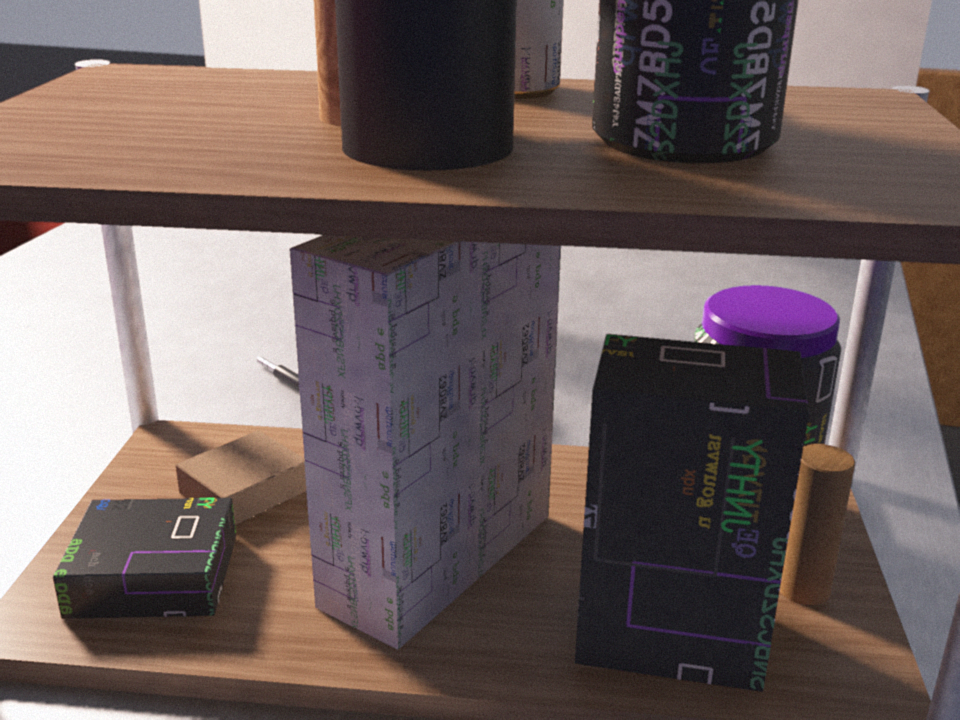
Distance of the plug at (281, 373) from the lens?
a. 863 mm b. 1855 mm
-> a. 863 mm
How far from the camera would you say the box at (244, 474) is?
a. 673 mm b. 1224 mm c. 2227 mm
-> a. 673 mm
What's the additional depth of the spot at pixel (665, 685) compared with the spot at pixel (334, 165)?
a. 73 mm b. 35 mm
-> a. 73 mm
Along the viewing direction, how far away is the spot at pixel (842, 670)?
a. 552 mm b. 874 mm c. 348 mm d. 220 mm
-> a. 552 mm
